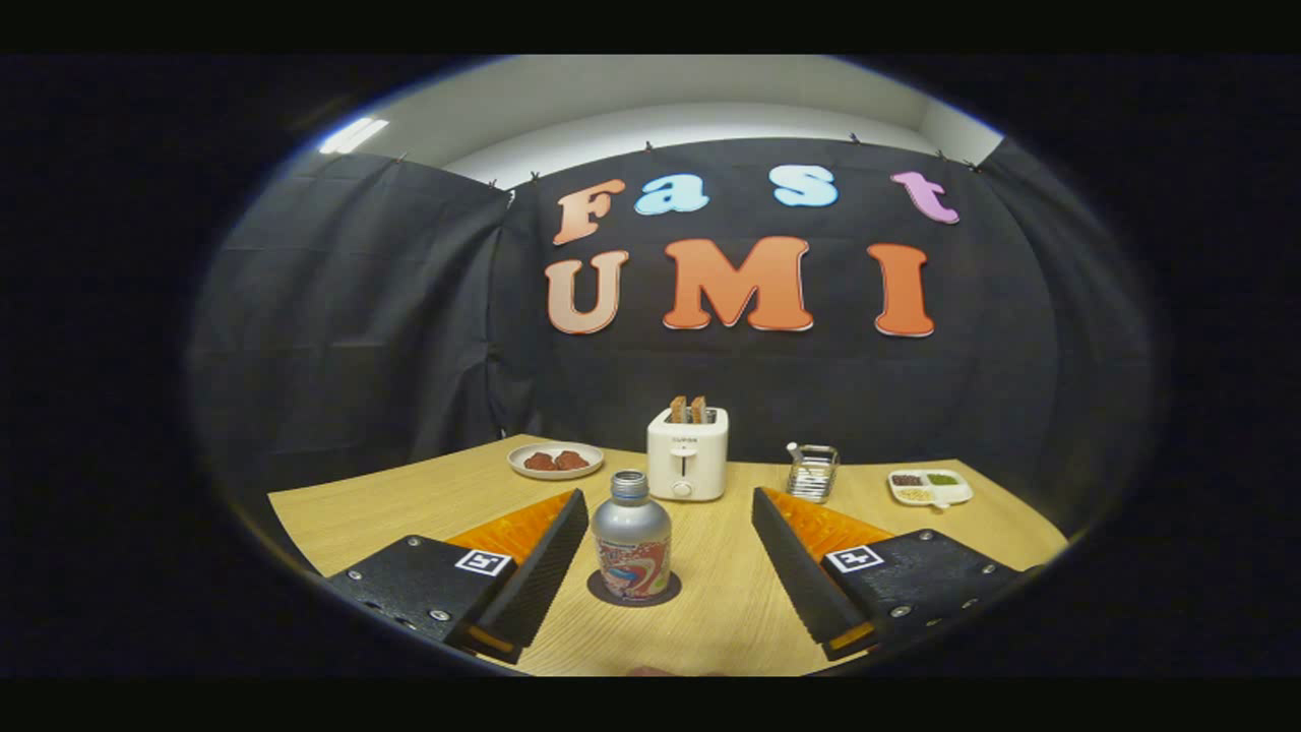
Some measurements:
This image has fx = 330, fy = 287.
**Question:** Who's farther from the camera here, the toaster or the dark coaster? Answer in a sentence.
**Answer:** The toaster is more distant.

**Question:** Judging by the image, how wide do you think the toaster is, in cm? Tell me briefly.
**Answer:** 12.9 centimetres wide.

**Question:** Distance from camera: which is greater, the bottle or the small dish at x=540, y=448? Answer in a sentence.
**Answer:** The farther one is the small dish.

